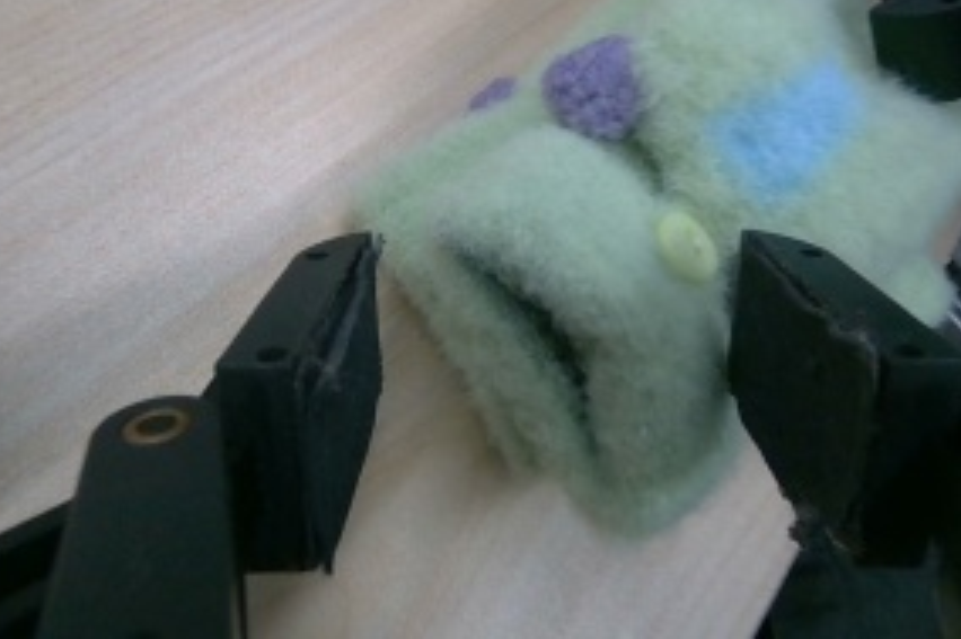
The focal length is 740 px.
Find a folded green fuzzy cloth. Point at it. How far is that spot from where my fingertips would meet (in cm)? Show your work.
Where the fingertips would meet: at (563, 282), depth: about 11.4 cm
Folded green fuzzy cloth: at (664, 214), depth: about 11.3 cm
Ahead = object depth - fingertip depth = 11.3 - 11.4 = -0.1 cm
Right of the fingertips: about 1.6 cm
Down from the fingertips: about -1.0 cm
Straight-line distance = sqrt(ahead^2 + right^2 + down^2) = sqrt((-0.1)^2 + 1.6^2 + (-1.0)^2) = 1.9 cm
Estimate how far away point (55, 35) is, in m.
0.122
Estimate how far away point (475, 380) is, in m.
0.123
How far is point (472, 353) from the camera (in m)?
0.121
